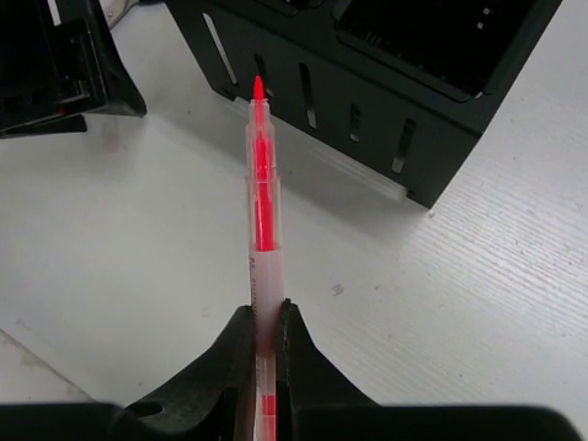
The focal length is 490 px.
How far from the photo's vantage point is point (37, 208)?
1.224ft

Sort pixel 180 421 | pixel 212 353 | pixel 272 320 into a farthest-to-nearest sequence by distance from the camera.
pixel 272 320 → pixel 212 353 → pixel 180 421

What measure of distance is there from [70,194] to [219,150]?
0.396ft

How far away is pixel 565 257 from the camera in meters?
0.326

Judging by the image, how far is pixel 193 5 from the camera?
0.862ft

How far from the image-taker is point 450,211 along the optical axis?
0.340m

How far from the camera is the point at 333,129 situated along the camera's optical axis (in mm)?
307

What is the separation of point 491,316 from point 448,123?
0.159 meters

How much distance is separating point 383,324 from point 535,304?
0.102 metres

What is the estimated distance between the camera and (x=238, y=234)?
352mm

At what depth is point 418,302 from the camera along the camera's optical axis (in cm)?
32.8

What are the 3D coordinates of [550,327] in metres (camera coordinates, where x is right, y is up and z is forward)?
(0.169, -0.071, 0.316)

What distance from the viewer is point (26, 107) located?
0.281 meters

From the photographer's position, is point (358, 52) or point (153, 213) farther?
point (153, 213)

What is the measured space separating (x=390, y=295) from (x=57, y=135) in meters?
0.285

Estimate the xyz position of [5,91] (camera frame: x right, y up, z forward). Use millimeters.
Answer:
(-165, 74, 278)

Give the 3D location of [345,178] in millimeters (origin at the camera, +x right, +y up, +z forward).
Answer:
(37, 30, 354)

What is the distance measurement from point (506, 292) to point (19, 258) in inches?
13.99

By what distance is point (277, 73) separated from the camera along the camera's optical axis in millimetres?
280

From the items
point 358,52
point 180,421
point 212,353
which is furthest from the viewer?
point 358,52

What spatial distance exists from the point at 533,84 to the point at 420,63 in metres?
0.085

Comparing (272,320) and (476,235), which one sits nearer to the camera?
(272,320)
